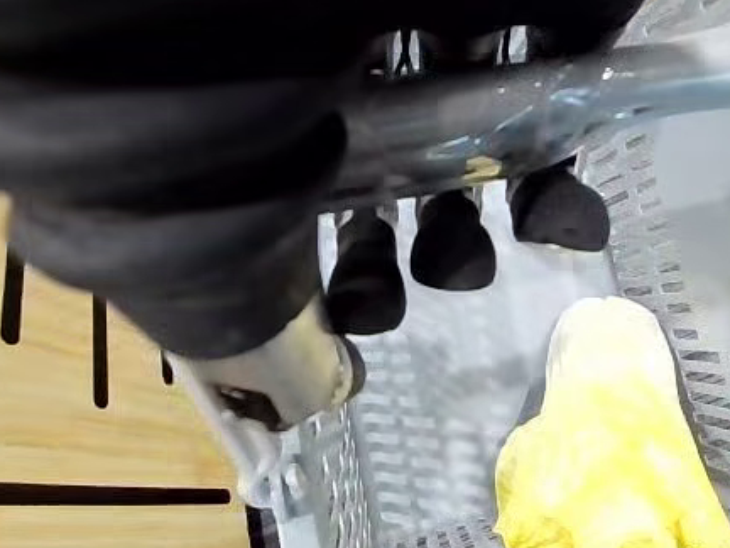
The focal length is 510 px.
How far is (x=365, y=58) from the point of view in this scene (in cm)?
6.1

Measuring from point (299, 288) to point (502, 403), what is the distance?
0.28m

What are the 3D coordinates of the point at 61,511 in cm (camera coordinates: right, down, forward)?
(-20.4, 16.0, 35.2)

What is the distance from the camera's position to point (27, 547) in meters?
0.32

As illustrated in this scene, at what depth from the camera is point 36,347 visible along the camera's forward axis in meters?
0.39

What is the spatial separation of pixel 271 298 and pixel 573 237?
78 mm

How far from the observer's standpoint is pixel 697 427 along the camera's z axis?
30.4 centimetres

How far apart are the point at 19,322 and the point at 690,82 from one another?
440 millimetres

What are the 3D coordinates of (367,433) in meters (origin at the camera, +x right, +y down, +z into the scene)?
(0.002, 0.102, 0.332)

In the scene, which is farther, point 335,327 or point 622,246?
point 622,246

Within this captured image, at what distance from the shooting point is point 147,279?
5.6 centimetres

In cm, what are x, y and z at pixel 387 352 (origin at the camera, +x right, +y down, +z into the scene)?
(1.5, 5.1, 33.4)

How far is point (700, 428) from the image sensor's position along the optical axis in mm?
303

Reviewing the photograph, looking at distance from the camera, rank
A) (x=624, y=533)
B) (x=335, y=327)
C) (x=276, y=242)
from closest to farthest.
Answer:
(x=276, y=242) < (x=335, y=327) < (x=624, y=533)

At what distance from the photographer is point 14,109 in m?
0.04

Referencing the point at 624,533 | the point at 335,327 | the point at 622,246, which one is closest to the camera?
the point at 335,327

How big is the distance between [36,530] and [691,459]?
0.38 metres

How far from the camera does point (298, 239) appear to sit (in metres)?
0.06

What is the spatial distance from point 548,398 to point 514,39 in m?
0.23

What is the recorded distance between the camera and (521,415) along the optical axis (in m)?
0.32

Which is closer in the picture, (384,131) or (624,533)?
(384,131)

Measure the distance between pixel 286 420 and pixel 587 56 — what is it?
0.08 meters

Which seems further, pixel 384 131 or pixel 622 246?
pixel 622 246
